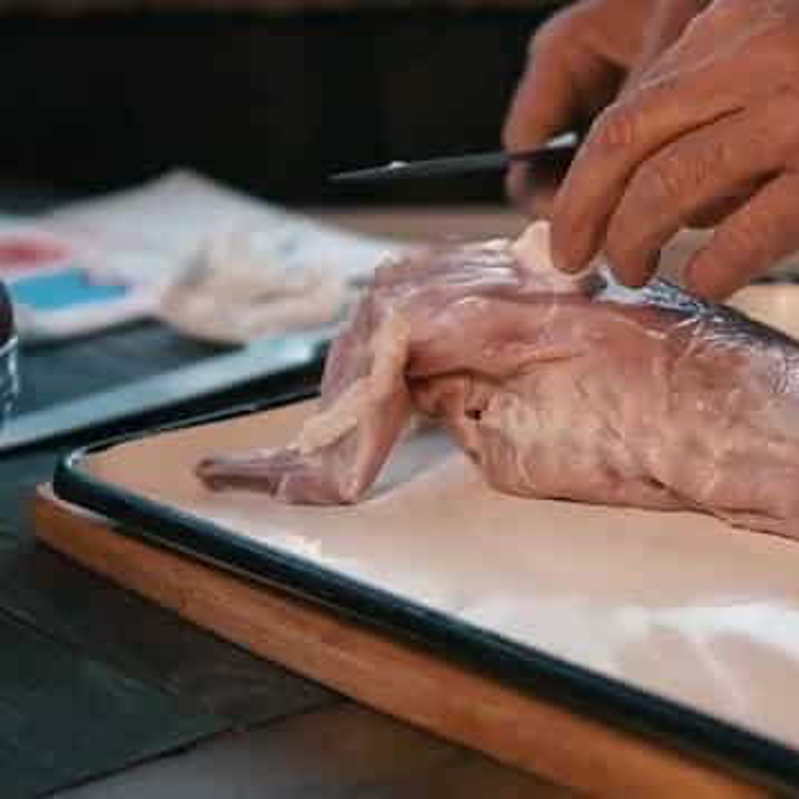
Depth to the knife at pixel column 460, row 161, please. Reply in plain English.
The image puts the knife at pixel column 460, row 161 at a depth of 4.1 ft.
